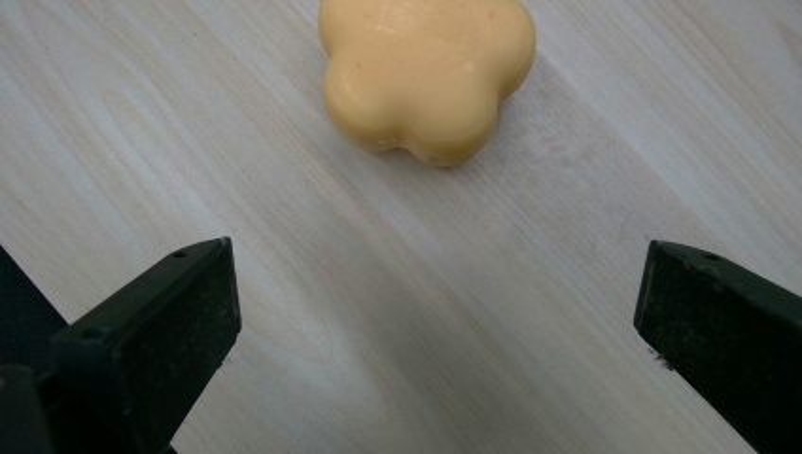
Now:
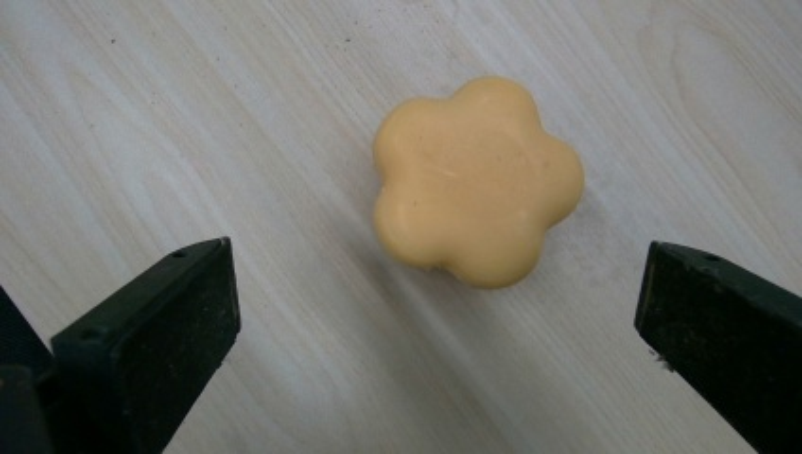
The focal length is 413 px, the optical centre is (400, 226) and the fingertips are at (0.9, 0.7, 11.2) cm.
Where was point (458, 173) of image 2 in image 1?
[400, 29]
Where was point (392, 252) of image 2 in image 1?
[342, 122]
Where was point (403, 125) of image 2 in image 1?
out of view
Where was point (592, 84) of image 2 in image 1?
out of view
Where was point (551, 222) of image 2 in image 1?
[505, 84]
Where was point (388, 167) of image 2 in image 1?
[330, 35]
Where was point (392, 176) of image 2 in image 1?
[334, 43]
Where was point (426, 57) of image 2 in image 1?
out of view
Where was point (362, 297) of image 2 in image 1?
[327, 195]
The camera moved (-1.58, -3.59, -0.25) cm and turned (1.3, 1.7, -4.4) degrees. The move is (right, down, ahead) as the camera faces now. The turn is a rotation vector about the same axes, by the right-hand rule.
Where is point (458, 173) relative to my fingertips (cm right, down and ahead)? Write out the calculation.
Match in image 1: (400, 29)
Lens distortion: small
Corrected for the turn = (400, 29) rotated by (-1.3, -1.7, 4.4) degrees = (402, 40)
Disparity in y = 40 − 173 = -133 px
Pixels from centre = 40 − 226 = -186 px
Depth = (focal length × move down − pixels from centre × move ahead) / disparity = (413 × (-3.59) − (-186) × (-0.25)) / (-133) = (-1482.67 − 46.5) / (-133) = -1529.17 / (-133) = 11.5 cm
Right of the camera = (x − centre x) × depth / focal length = (458 − 400) × 11.5 / 413 = 1.6 cm
Down from the camera = (y − centre y) × depth / focal length = (173 − 226) × 11.5 / 413 = -1.5 cm
From the fingertips = (right, down, depth) − fingertips = (1.6, -1.5, 11.5) − (0.9, 0.7, 11.2) = (0.7, -2.2, 0.3) cm
Between the fingers? no
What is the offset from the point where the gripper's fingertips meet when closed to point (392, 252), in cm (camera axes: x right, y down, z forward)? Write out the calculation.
Match in image 1: (342, 122)
Lens distortion: small
Corrected for the turn = (342, 122) rotated by (-1.3, -1.7, 4.4) degrees = (338, 127)
Disparity in y = 127 − 252 = -125 px
Pixels from centre = 127 − 226 = -99 px
Depth = (focal length × move down − pixels from centre × move ahead) / disparity = (413 × (-3.59) − (-99) × (-0.25)) / (-125) = (-1482.67 − 24.75) / (-125) = -1507.42 / (-125) = 12.1 cm
Right of the camera = (x − centre x) × depth / focal length = (392 − 400) × 12.1 / 413 = -0.2 cm
Down from the camera = (y − centre y) × depth / focal length = (252 − 226) × 12.1 / 413 = 0.8 cm
From the fingertips = (right, down, depth) − fingertips = (-0.2, 0.8, 12.1) − (0.9, 0.7, 11.2) = (-1.1, 0.1, 0.9) cm
Between the fingers? maybe
